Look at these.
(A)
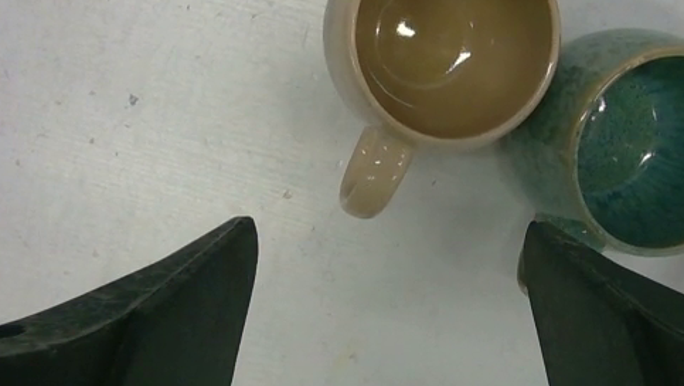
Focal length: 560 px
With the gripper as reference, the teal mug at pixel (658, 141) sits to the right.
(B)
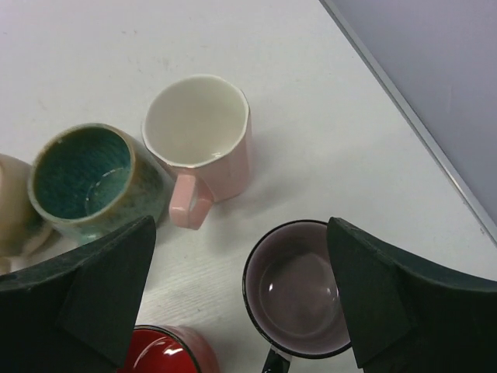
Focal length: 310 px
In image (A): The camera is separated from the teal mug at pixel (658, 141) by 30.9 centimetres.
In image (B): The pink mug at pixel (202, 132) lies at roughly 26.7 centimetres from the camera.
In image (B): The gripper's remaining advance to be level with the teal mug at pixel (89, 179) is 12.1 centimetres.
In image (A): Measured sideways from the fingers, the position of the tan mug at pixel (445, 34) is 2.3 centimetres right.
